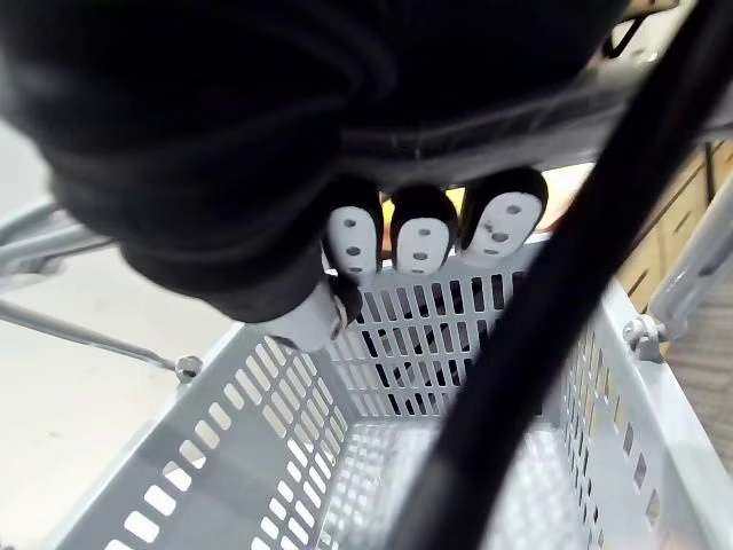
Could you estimate how much farther pixel column 155, row 472 is from the camera than pixel column 682, row 527?
Approximately 9.1 cm.
What's the distance between the bare basket at column 286, row 423 and pixel column 635, row 471?
Approximately 24.0 cm.
Please compute the straight-line distance between pixel column 187, row 293 and pixel column 443, row 242.
Approximately 6.1 cm.
For pixel column 187, row 293 and the bare basket at column 286, row 423, which is farther from the camera?
The bare basket at column 286, row 423.
